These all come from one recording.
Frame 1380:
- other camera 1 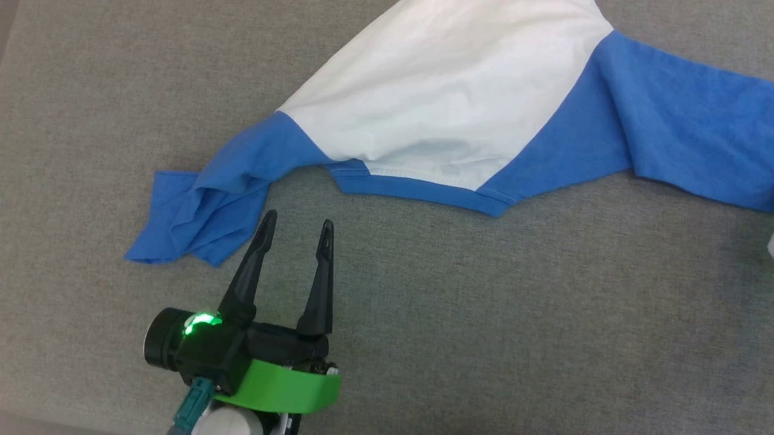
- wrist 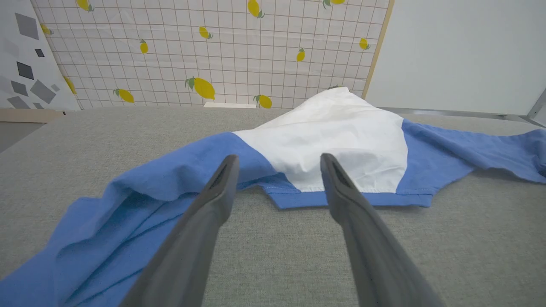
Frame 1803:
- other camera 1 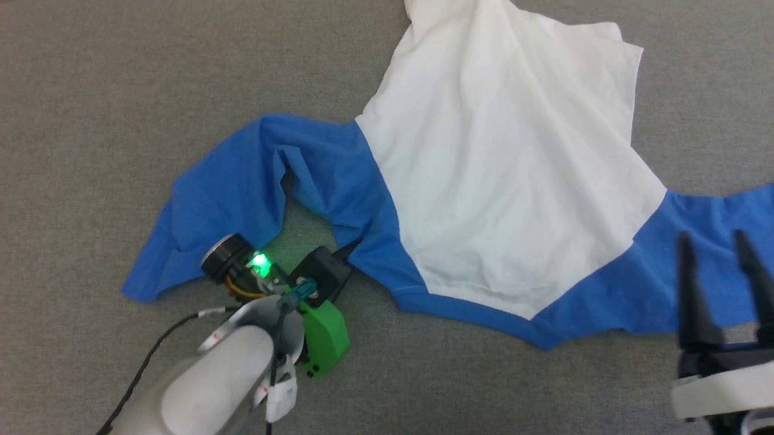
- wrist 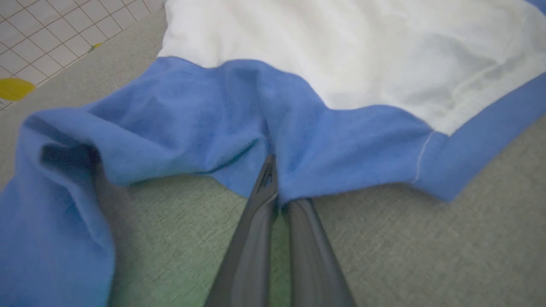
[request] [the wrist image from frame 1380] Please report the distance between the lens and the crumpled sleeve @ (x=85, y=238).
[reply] The depth is 13.6 centimetres.
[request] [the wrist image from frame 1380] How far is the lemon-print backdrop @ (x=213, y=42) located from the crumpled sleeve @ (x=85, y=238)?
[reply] Looks like 79.6 centimetres.
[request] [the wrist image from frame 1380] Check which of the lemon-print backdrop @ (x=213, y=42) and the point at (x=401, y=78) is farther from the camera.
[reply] It's the point at (x=401, y=78).
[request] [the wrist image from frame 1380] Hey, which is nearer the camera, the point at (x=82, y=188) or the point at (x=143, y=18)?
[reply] The point at (x=82, y=188), it seems.
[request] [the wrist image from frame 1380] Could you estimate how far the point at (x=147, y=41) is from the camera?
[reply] 77.7 centimetres.
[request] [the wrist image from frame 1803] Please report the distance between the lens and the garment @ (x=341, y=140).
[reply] 10.3 centimetres, roughly.
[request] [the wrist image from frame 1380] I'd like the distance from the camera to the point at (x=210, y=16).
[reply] The point at (x=210, y=16) sits about 73.4 centimetres away.
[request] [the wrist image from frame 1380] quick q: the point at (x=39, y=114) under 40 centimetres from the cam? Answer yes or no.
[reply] No
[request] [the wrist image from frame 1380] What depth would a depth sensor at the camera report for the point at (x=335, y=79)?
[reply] Estimated at 86.8 centimetres.
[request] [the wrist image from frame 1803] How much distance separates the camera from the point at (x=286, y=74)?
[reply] Its depth is about 13.0 centimetres.
